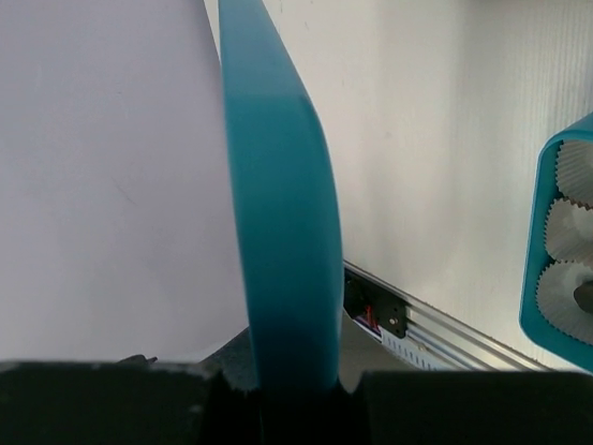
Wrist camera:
Operator: Which is closer: point (99, 359), point (459, 191)?
Robot: point (459, 191)
Operator: depth of point (433, 85)
Answer in centimetres. Leave out the unit.
Robot: 38.2
Operator: Point (162, 25) is how far from the camera, in centimetres? Leave out the unit.
Robot: 67.5
Operator: Which has the larger depth value, point (108, 294) or point (328, 136)?
Robot: point (108, 294)
Operator: Tell me how far it is between point (162, 25) and point (433, 85). Answer in centimetres. Leave out the unit.
Robot: 48.3
